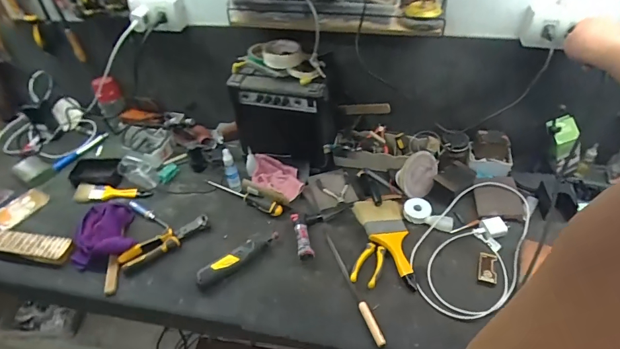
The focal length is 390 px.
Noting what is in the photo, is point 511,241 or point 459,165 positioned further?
point 459,165

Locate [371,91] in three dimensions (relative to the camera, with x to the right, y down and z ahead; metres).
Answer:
(0.153, -0.207, 0.977)

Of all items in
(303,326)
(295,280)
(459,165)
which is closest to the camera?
(303,326)

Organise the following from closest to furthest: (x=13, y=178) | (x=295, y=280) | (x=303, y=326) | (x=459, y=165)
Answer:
1. (x=303, y=326)
2. (x=295, y=280)
3. (x=459, y=165)
4. (x=13, y=178)

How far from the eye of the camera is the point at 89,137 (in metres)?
1.204

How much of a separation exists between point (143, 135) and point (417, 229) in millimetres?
806

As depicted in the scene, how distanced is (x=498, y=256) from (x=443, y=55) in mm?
463

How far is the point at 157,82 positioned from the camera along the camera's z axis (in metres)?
1.074

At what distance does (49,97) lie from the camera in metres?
1.139

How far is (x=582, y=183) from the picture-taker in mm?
965

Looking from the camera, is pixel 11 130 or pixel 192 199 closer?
pixel 192 199

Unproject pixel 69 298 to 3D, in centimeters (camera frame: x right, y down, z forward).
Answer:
(-52.1, 26.9, 84.9)

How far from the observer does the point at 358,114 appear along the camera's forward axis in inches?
40.59

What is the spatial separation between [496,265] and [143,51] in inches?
37.98

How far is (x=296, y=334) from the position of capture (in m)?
0.748

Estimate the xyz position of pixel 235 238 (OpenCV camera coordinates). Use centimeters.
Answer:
(-17.6, 15.1, 92.6)

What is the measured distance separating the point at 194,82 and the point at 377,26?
20.60 inches

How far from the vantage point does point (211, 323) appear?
31.37 inches

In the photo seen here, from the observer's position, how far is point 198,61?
99.3cm

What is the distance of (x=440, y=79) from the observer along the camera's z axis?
0.936 metres

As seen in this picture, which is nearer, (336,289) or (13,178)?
(336,289)

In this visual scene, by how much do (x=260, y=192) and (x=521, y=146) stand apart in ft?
2.189

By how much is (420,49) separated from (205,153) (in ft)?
2.055
